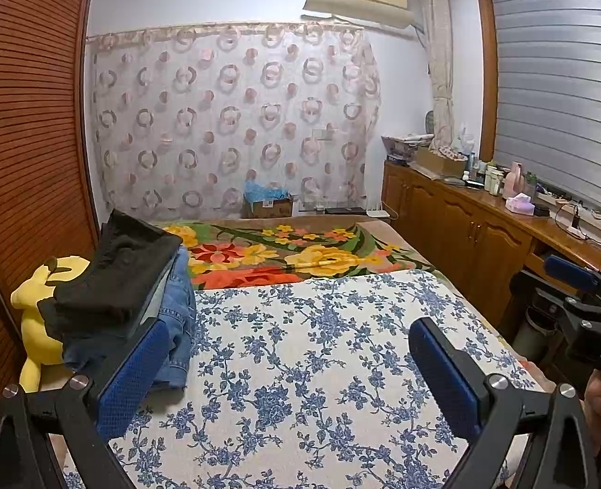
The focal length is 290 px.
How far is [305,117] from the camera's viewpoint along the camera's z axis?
1979 millimetres

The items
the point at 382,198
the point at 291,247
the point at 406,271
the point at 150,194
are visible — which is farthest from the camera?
the point at 382,198

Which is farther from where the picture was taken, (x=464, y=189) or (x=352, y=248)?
(x=464, y=189)

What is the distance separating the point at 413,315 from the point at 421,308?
0.031 meters

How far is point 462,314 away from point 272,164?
1.826 metres

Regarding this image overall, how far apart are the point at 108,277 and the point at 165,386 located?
155mm

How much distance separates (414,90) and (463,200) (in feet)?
3.787

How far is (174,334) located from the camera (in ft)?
1.061

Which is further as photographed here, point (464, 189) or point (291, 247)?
point (464, 189)

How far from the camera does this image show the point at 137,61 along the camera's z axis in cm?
150.2

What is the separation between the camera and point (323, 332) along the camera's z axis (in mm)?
442

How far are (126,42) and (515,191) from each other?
2755 mm

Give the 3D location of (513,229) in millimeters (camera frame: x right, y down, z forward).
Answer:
(1059, -69, 1145)

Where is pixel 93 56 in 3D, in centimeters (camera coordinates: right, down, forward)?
(-150.8, -139.1, 136.4)

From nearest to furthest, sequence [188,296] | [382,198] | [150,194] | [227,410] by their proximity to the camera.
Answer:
1. [227,410]
2. [188,296]
3. [150,194]
4. [382,198]

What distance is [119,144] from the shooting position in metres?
1.714

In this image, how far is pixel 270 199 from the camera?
1.996 m

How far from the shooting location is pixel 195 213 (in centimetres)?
207.4

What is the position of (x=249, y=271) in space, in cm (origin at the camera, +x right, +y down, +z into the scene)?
(-18.9, 10.0, 105.8)

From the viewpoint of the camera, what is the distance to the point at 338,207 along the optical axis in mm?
2281

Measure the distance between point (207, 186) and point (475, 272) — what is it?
188.1 centimetres

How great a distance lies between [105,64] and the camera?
1427mm

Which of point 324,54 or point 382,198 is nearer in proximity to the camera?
point 324,54
